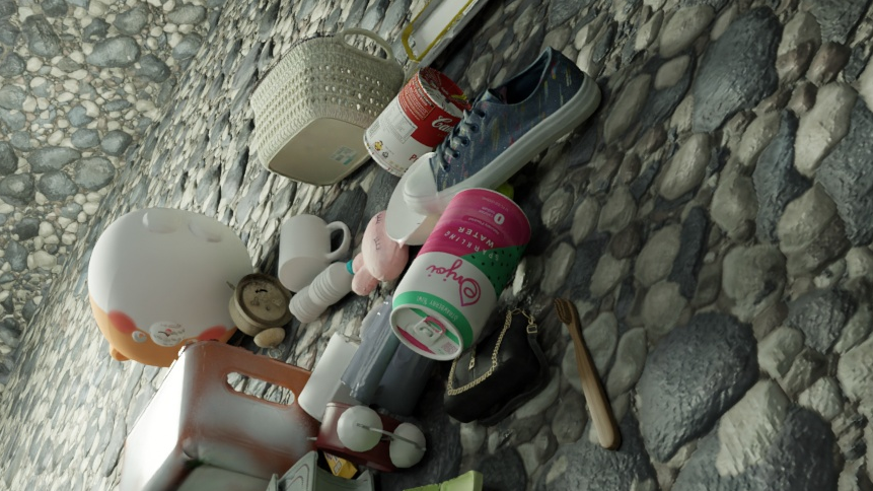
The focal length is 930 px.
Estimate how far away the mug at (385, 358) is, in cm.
96.1
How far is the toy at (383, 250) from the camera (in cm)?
116.0
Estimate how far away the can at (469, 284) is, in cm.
89.6
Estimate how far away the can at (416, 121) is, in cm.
118.6
